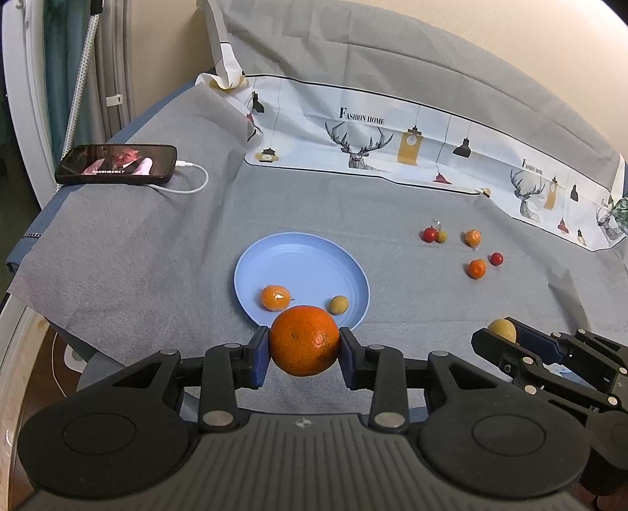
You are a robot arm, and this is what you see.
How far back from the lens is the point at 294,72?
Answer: approximately 61.4 cm
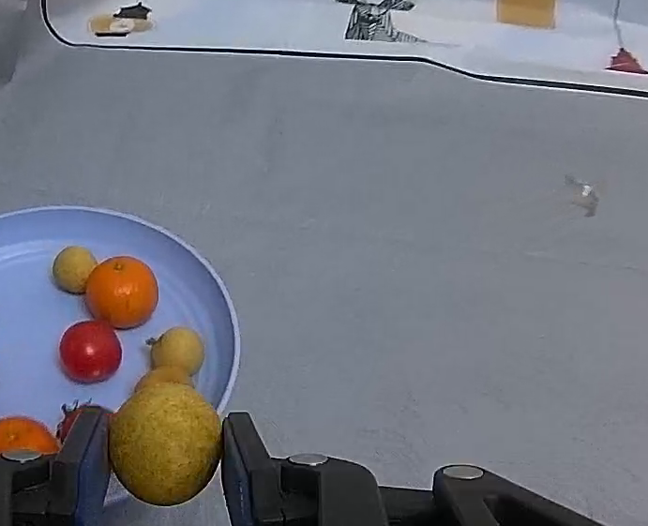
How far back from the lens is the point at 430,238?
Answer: approximately 44.7 cm
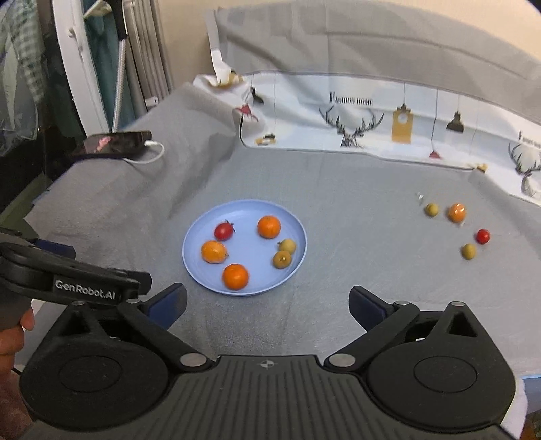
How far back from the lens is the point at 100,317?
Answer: approximately 7.4 cm
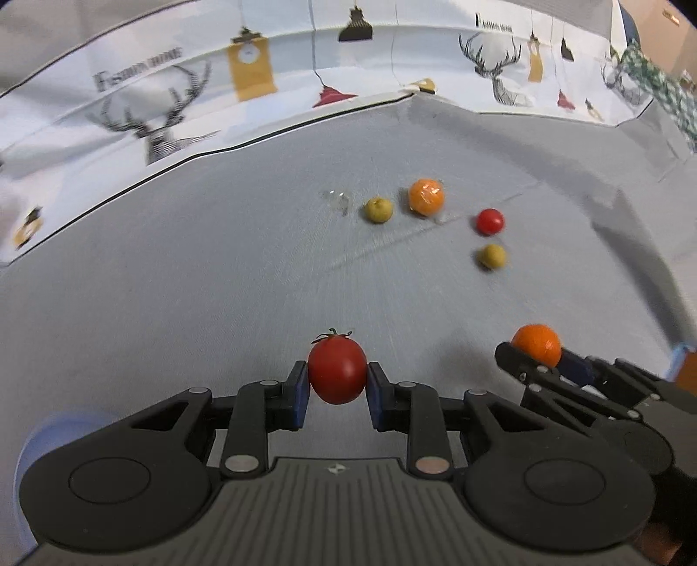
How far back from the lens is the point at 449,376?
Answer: approximately 24.5 cm
